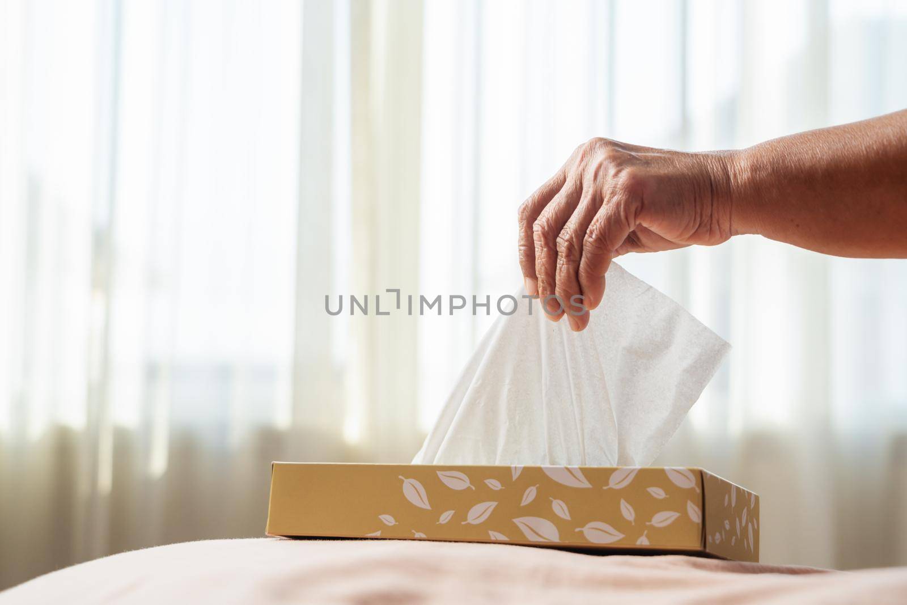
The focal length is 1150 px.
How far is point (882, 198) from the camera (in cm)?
51.5
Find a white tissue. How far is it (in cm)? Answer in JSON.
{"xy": [579, 383], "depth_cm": 59.1}
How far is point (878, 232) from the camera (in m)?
0.530
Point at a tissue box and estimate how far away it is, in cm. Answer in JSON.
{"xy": [520, 506], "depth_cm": 51.5}
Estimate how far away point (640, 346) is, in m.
0.601
